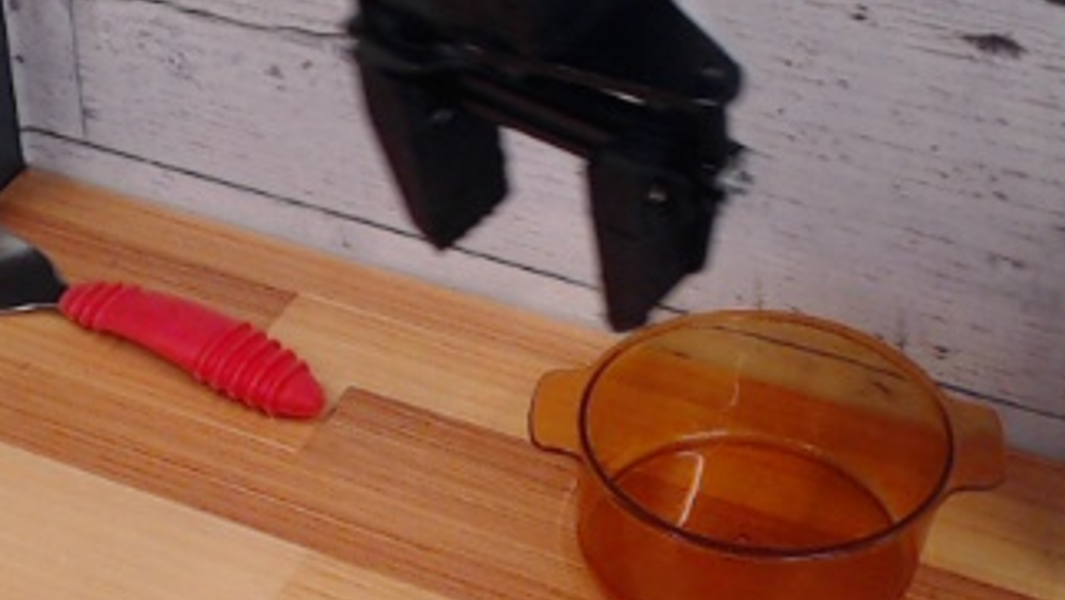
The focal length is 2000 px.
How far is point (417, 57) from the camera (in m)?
0.43
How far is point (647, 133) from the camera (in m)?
0.39
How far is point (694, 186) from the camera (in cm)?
39.1
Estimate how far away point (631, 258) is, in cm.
40.6
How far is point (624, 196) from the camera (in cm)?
39.3
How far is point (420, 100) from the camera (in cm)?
42.8
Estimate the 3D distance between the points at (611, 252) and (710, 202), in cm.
2.6
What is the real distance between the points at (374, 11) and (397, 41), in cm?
1.3
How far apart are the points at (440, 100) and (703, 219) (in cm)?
6.3
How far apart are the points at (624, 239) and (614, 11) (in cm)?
4.4
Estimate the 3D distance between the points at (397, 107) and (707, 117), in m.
0.08
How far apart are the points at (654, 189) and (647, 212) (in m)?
0.005
